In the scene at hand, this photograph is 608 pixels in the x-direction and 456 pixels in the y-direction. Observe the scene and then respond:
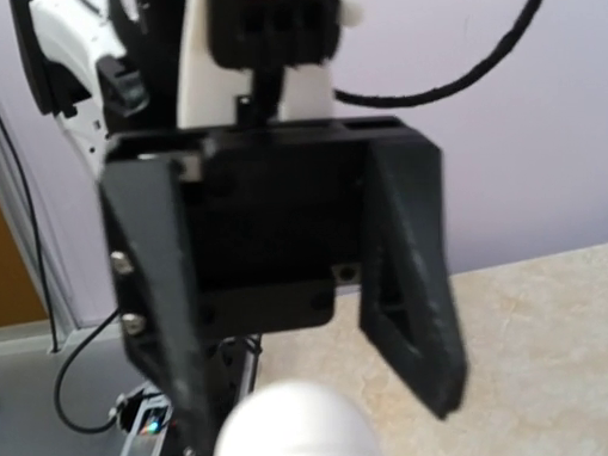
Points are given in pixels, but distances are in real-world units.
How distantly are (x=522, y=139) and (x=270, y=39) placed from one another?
0.654 metres

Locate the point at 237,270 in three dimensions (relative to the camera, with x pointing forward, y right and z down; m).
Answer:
(0.195, -0.022, 0.014)

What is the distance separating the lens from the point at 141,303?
0.171m

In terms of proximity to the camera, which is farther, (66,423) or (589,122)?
(589,122)

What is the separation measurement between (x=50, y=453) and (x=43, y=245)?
0.301 m

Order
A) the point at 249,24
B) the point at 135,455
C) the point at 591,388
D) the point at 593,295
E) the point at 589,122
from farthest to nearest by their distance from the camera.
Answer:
the point at 589,122 → the point at 593,295 → the point at 135,455 → the point at 591,388 → the point at 249,24

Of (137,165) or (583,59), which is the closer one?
(137,165)

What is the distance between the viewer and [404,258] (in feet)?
0.503

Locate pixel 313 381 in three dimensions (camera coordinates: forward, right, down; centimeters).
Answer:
(64.0, 1.0, 16.3)

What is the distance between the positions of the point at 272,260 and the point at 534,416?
42.0 centimetres

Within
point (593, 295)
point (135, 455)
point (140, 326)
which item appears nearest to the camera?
point (140, 326)

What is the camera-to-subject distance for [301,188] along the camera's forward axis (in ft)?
0.593

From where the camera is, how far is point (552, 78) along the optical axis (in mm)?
706

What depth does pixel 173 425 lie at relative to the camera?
0.603 metres

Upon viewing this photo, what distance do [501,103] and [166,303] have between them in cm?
67.0

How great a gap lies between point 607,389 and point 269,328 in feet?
1.471

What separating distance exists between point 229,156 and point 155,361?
61mm

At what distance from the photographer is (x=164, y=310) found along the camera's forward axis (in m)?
0.133

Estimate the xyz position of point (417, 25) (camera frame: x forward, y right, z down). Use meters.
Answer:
(0.686, 0.133, -0.236)

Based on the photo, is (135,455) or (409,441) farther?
(135,455)

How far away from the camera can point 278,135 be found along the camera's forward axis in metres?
0.181

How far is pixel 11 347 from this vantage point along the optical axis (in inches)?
33.21

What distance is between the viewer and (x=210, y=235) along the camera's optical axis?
185mm
